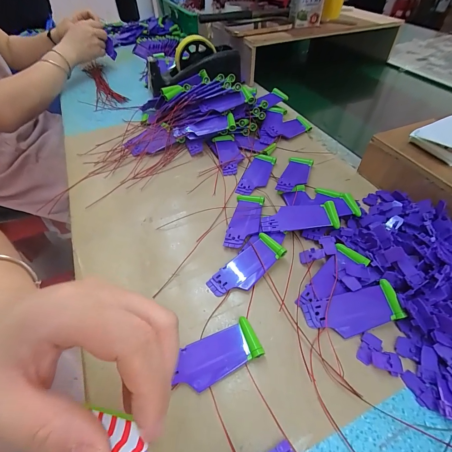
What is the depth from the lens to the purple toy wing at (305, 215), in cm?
31.8
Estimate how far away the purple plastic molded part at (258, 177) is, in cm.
39.3
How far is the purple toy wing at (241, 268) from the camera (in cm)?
28.4
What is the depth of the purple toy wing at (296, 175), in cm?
38.6
